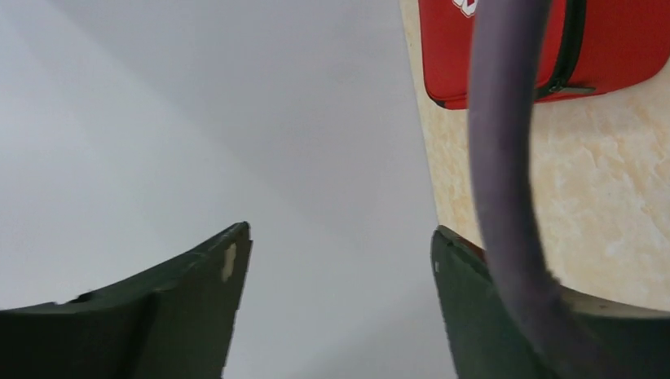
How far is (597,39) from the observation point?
24.4 cm

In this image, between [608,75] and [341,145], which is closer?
[608,75]

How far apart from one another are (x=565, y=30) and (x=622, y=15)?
4.2 cm

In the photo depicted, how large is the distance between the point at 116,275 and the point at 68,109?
0.319 metres

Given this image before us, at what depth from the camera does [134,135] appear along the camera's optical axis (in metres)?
0.667

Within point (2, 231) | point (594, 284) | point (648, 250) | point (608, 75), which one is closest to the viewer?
point (608, 75)

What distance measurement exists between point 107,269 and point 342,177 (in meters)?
0.463

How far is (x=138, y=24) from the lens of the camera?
27.30 inches

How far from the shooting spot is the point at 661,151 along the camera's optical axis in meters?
0.277

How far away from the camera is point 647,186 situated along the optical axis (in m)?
0.291

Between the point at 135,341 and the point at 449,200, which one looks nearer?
the point at 135,341

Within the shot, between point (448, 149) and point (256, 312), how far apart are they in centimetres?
46.5

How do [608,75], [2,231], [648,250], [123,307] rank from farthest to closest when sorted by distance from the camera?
[2,231] > [648,250] > [608,75] > [123,307]

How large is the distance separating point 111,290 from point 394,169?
679 mm

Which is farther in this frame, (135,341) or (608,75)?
(608,75)

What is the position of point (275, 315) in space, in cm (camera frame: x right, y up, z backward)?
(-11.2, -23.6, -65.8)

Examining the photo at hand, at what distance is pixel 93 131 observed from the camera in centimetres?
65.3

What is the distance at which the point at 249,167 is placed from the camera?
2.269ft

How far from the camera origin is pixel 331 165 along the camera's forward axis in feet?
2.344

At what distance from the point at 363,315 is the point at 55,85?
720 mm

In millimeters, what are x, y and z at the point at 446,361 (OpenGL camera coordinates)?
(220, -339, -689)

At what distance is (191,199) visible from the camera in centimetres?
66.9

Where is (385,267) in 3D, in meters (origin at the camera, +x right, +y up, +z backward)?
(0.100, -0.155, -0.699)
